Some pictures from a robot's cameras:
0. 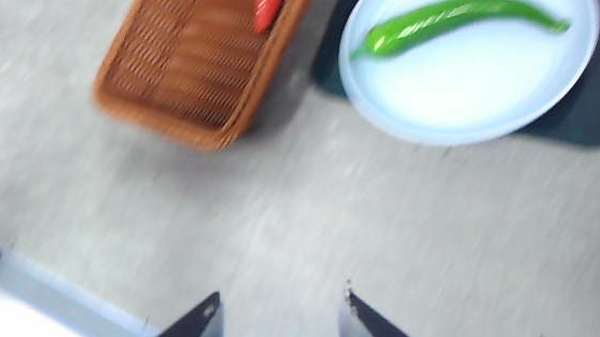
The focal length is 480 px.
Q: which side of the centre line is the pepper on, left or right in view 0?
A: Right
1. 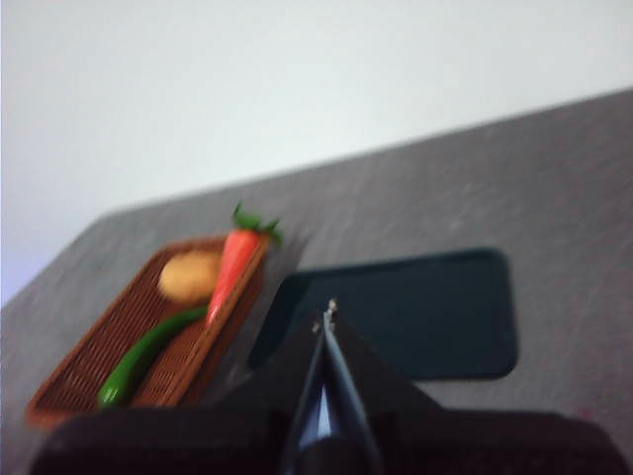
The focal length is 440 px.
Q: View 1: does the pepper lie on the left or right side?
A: Left
